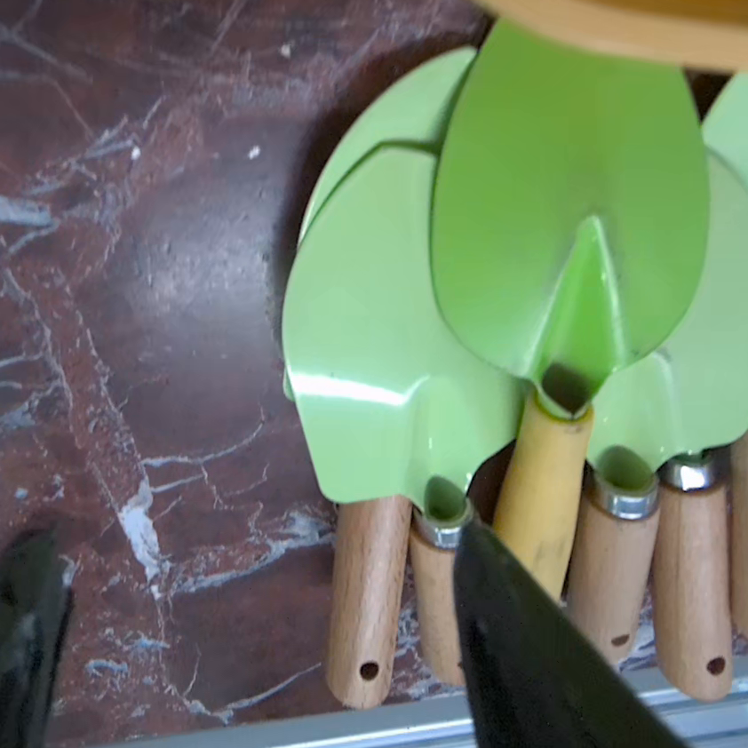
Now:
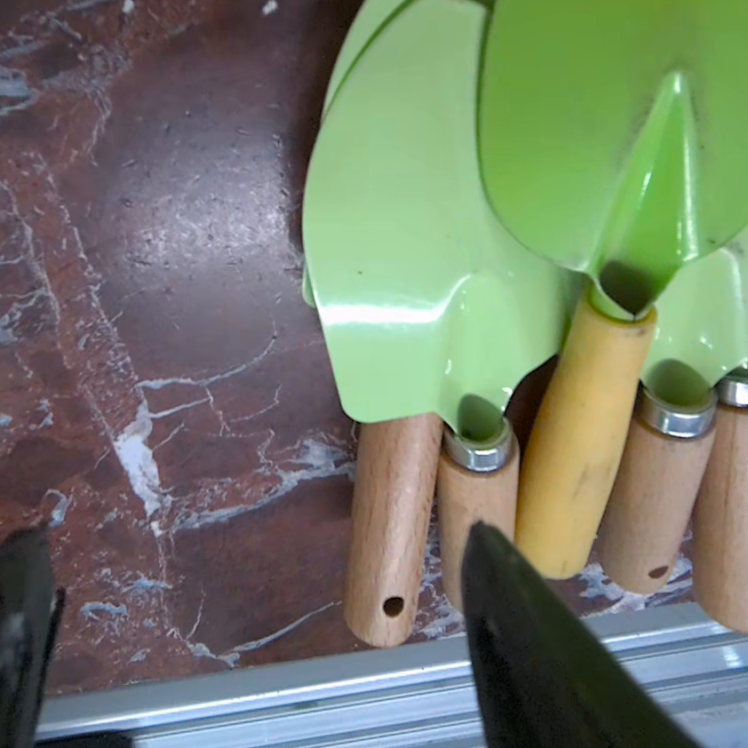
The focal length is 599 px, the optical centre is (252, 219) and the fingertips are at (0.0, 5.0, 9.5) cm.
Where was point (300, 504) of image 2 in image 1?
[288, 571]
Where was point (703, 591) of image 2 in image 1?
[663, 658]
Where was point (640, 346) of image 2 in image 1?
[580, 440]
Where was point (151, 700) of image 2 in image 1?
out of view
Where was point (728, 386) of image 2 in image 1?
[673, 470]
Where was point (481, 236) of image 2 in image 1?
[437, 344]
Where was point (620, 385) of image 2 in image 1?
[565, 474]
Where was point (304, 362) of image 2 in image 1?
[289, 442]
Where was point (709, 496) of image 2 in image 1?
[661, 570]
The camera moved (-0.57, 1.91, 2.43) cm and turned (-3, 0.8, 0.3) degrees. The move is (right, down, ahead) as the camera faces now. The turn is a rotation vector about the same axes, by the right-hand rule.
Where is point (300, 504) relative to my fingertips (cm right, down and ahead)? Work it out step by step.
Match in image 1: (288, 571)
Lens distortion: small, but non-square pixels can throw off triangulation
Depth by eye: about 20.2 cm
Right of the camera: about 1.6 cm
Down from the camera: about 9.0 cm
Offset = (right, down, depth) - fingertips = (1.6, 9.0, 20.2) - (0.0, 5.0, 9.5) = (1.6, 4.0, 10.7) cm
Between the fingers? no
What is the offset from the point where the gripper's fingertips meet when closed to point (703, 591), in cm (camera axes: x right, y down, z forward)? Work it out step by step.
Match in image 1: (663, 658)
Lens distortion: small
With the camera's turn undone = (663, 658) rotated by (3, -0.8, -0.3) degrees = (639, 606)
Disparity in x = 639 - 703 = -64 px
Pixels from centre = 639 - 252 = 387 px
Depth = (focal length * move right - pixels from centre * move ahead) / disparity = (599 * (-0.57) - 387 * 2.43) / (-64) = (-341.43 - 940.41) / (-64) = -1281.84 / (-64) = 20.0 cm
Right of the camera: about 15.1 cm
Down from the camera: about 11.7 cm
Offset = (right, down, depth) - fingertips = (15.1, 11.7, 20.0) - (0.0, 5.0, 9.5) = (15.1, 6.7, 10.5) cm
Between the fingers? no
